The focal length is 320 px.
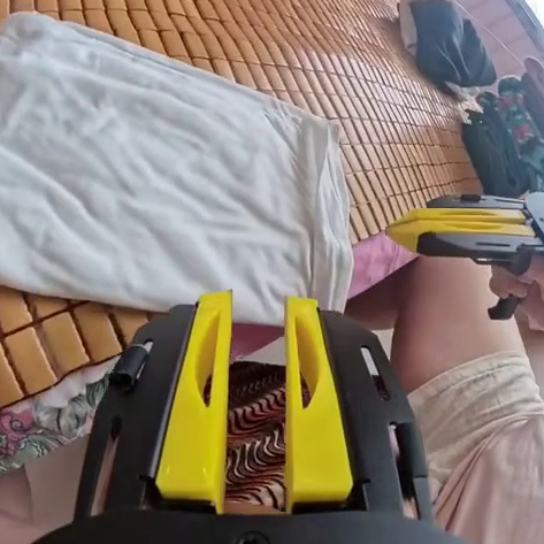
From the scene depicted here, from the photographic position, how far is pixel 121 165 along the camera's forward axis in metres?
0.223

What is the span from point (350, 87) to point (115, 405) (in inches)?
19.40

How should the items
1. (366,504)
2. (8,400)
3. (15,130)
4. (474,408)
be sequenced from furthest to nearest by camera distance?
(474,408) > (15,130) > (8,400) > (366,504)

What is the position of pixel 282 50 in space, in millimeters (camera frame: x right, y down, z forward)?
(15, -286, 364)

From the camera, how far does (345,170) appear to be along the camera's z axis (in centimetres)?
37.2

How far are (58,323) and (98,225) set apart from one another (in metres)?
0.071

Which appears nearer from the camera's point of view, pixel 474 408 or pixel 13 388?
pixel 13 388

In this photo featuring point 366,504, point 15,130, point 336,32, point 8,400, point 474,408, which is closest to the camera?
point 366,504

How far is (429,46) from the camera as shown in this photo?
594 mm

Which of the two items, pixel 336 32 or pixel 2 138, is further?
pixel 336 32

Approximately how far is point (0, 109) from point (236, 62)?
240 millimetres

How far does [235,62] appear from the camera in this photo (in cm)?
31.4

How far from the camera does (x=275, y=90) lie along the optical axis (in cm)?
34.0

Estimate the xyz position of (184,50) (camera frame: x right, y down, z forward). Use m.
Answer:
(-0.087, -0.227, 0.281)

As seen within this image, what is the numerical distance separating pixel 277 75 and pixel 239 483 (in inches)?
17.30

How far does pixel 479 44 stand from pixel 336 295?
2.742 ft

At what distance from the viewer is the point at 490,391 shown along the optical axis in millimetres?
284

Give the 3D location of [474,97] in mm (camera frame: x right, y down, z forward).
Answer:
(579, -508, 754)

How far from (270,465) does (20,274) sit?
10.77 inches

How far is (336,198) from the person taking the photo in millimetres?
346

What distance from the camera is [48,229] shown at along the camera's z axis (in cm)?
18.2

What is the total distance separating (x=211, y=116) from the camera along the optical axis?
11.06 inches

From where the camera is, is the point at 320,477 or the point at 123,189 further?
the point at 123,189
